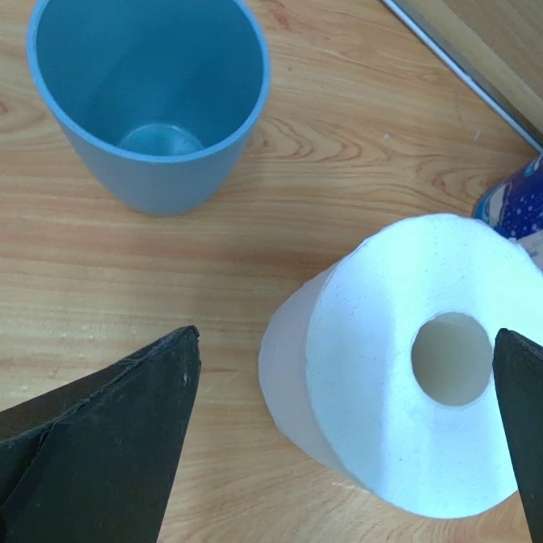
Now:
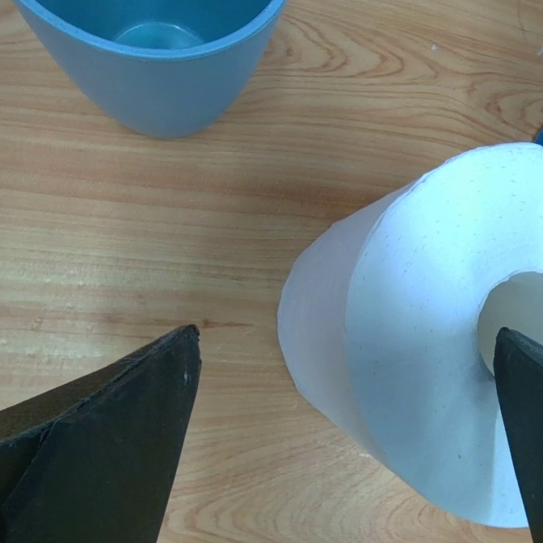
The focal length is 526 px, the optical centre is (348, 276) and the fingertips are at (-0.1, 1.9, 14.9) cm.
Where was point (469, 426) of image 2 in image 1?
[407, 434]
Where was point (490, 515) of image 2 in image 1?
[427, 509]
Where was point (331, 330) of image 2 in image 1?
[297, 364]
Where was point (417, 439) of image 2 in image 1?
[366, 445]
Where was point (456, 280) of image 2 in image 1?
[393, 320]
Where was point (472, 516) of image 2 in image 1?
[412, 509]
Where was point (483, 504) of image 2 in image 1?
[421, 499]
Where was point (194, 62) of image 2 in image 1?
[192, 163]
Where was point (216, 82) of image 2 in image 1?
[208, 175]
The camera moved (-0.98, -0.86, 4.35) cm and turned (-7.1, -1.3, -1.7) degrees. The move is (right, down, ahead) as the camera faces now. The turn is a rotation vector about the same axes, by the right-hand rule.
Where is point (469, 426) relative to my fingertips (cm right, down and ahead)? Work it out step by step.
Same point in image 1: (407, 434)
Lens distortion: small
Corrected for the turn = (407, 434) rotated by (7.1, 1.3, 1.7) degrees = (414, 367)
Disparity in y = 367 - 426 = -59 px
Pixels from centre = 367 - 276 = 91 px
Depth = (focal length · move down - pixels from centre · move ahead) / disparity = (526 · (-0.86) - 91 · 4.35) / (-59) = (-452.36 - 395.85) / (-59) = -848.21 / (-59) = 14.4 cm
Right of the camera = (x - centre x) · depth / focal length = (469 - 348) · 14.4 / 526 = 3.3 cm
Down from the camera = (y - centre y) · depth / focal length = (426 - 276) · 14.4 / 526 = 4.1 cm
Offset = (right, down, depth) - fingertips = (3.3, 4.1, 14.4) - (-0.1, 1.9, 14.9) = (3.4, 2.2, -0.5) cm
Between the fingers? maybe
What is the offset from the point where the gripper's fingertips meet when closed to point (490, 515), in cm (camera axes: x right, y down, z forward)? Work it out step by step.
Same point in image 1: (427, 509)
Lens distortion: small
Corrected for the turn = (427, 509) rotated by (7.1, 1.3, 1.7) degrees = (430, 438)
Disparity in y = 438 - 515 = -77 px
Pixels from centre = 438 - 276 = 162 px
Depth = (focal length · move down - pixels from centre · move ahead) / disparity = (526 · (-0.86) - 162 · 4.35) / (-77) = (-452.36 - 704.7) / (-77) = -1157.06 / (-77) = 15.0 cm
Right of the camera = (x - centre x) · depth / focal length = (490 - 348) · 15.0 / 526 = 4.0 cm
Down from the camera = (y - centre y) · depth / focal length = (515 - 276) · 15.0 / 526 = 6.8 cm
Offset = (right, down, depth) - fingertips = (4.0, 6.8, 15.0) - (-0.1, 1.9, 14.9) = (4.1, 4.9, 0.1) cm
Between the fingers? no
